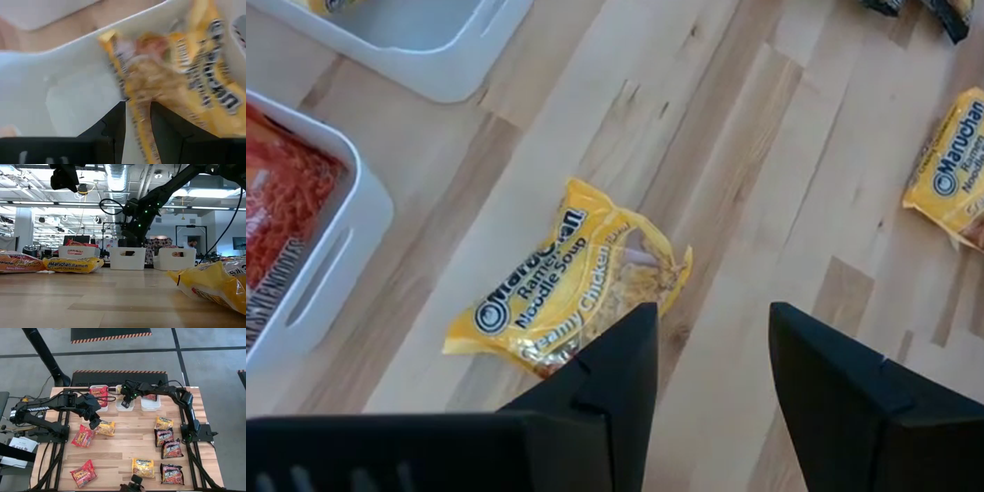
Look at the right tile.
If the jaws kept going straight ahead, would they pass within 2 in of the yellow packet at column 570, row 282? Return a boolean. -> false
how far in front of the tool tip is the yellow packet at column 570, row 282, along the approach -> About 170 mm, forward only.
